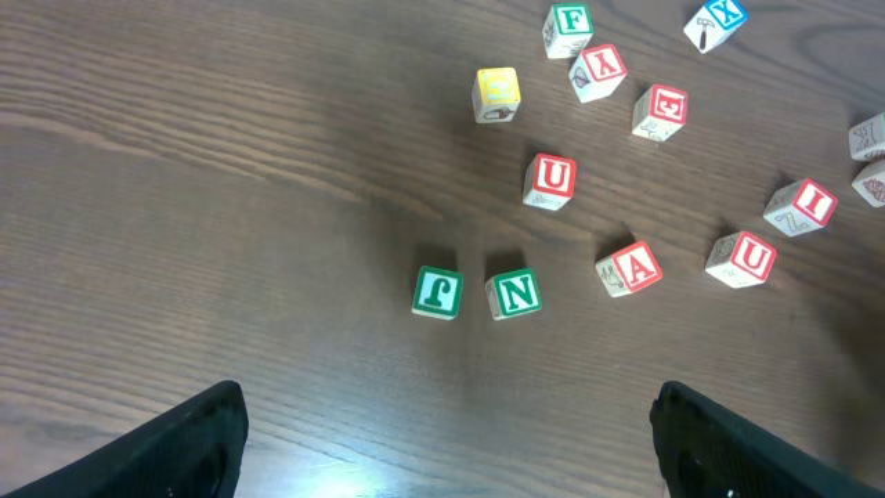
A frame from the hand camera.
Is the left half of the image free of the block at pixel [799, 208]?

yes

If a waterline drawn on the image rose steadily from its bottom edge, which of the yellow-topped cube at pixel [495, 96] or the block at pixel [799, 208] would it reach last?

the yellow-topped cube

Would choosing the yellow-topped cube at pixel [495, 96] be an error if the request was for whichever of the yellow-topped cube at pixel [495, 96] and the block at pixel [799, 208] is further left in the image?

no

